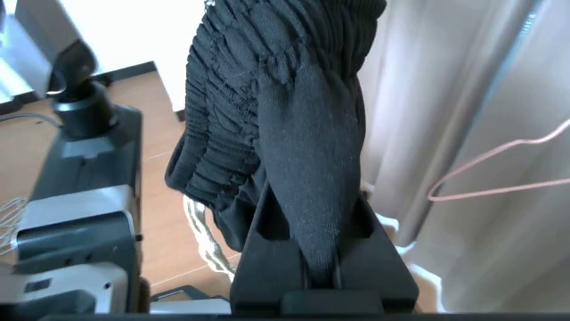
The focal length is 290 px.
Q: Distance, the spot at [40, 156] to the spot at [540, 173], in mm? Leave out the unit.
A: 2584
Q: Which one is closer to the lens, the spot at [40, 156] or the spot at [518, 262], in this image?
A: spot at [518, 262]
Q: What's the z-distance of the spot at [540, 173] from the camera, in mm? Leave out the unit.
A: 609
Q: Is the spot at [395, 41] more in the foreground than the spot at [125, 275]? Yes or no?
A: no
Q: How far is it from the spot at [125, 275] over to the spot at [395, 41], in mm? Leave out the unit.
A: 930
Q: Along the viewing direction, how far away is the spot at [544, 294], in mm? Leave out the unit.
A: 717
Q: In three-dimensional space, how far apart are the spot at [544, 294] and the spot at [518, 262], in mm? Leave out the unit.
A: 83
